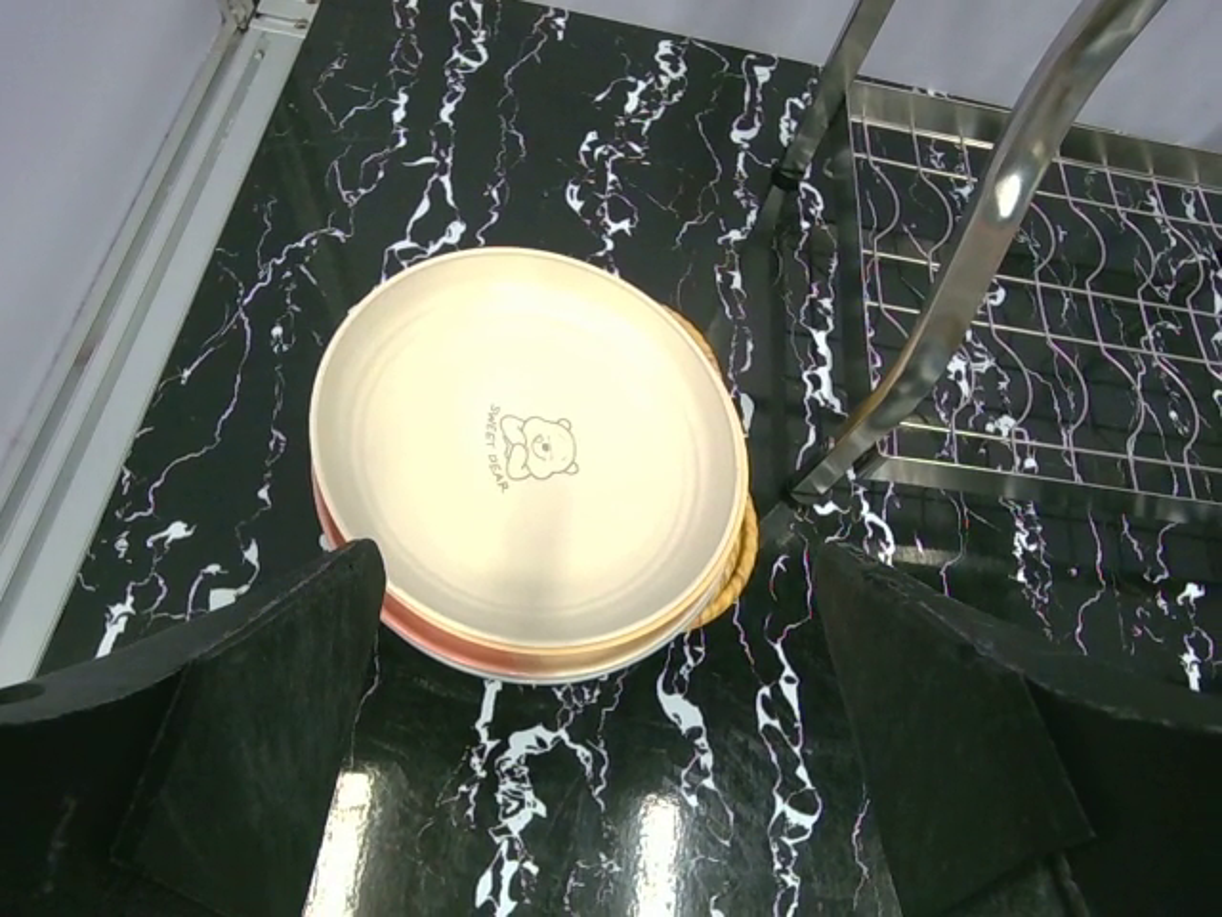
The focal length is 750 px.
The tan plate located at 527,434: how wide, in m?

Approximately 0.197 m

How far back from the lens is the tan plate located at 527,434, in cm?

Approximately 35.9 cm

